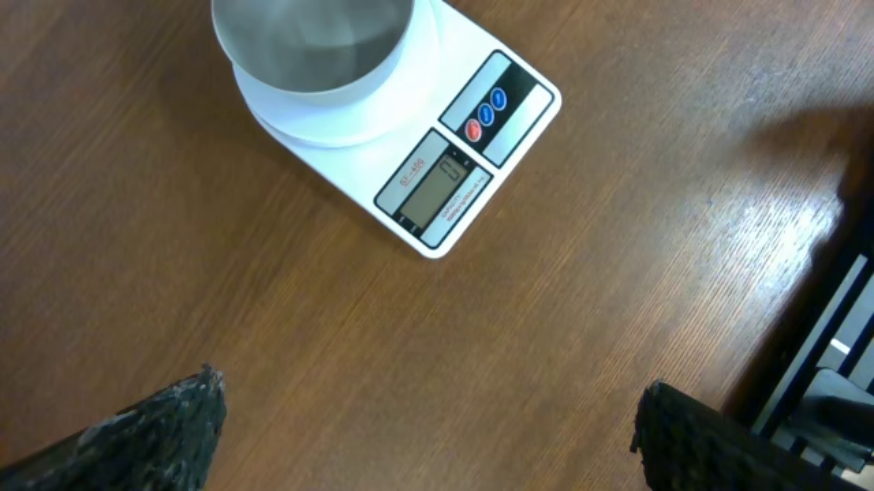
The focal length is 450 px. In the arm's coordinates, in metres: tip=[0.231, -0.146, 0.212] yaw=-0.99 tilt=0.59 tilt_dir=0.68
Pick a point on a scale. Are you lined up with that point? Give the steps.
Scale: pixel (419, 147)
Going straight down, the gripper lands at: (456, 334)
Error right in the image ≈ -0.025 m
Error up in the image ≈ 0.130 m
Image right, in the arm's axes = (cos(yaw), sin(yaw)) = (cos(-0.99), sin(-0.99)) = (0.549, -0.836)
Image up, in the arm's axes = (-sin(yaw), cos(yaw)) = (0.836, 0.549)
Move = error right × image right + error up × image up = -0.025 × (0.549, -0.836) + 0.130 × (0.836, 0.549) = (0.095, 0.092) m
New position = tip + move = (0.231, -0.146) + (0.095, 0.092) = (0.326, -0.054) m
Distance to move = √(0.095² + 0.092²) = 0.132 m
Lined up (within 0.02 m)? 0.132 ≥ 0.02, so no
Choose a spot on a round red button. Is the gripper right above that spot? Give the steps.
Round red button: pixel (471, 128)
Going straight down, the gripper lands at: (456, 334)
Error right in the image ≈ 0.011 m
Error up in the image ≈ 0.145 m
Image right, in the arm's axes = (cos(yaw), sin(yaw)) = (cos(-0.99), sin(-0.99)) = (0.549, -0.836)
Image up, in the arm's axes = (-sin(yaw), cos(yaw)) = (0.836, 0.549)
Move = error right × image right + error up × image up = 0.011 × (0.549, -0.836) + 0.145 × (0.836, 0.549) = (0.127, 0.070) m
New position = tip + move = (0.231, -0.146) + (0.127, 0.070) = (0.358, -0.076) m
Distance to move = √(0.127² + 0.070²) = 0.145 m
Lined up (within 0.02 m)? 0.145 ≥ 0.02, so no
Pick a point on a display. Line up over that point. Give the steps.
Display: pixel (447, 175)
Going straight down, the gripper lands at: (456, 334)
Error right in the image ≈ -0.006 m
Error up in the image ≈ 0.111 m
Image right, in the arm's axes = (cos(yaw), sin(yaw)) = (cos(-0.99), sin(-0.99)) = (0.549, -0.836)
Image up, in the arm's axes = (-sin(yaw), cos(yaw)) = (0.836, 0.549)
Move = error right × image right + error up × image up = -0.006 × (0.549, -0.836) + 0.111 × (0.836, 0.549) = (0.090, 0.066) m
New position = tip + move = (0.231, -0.146) + (0.090, 0.066) = (0.321, -0.080) m
Distance to move = √(0.090² + 0.066²) = 0.112 m
Lined up before moving (within 0.02 m)? 0.112 ≥ 0.02, so no
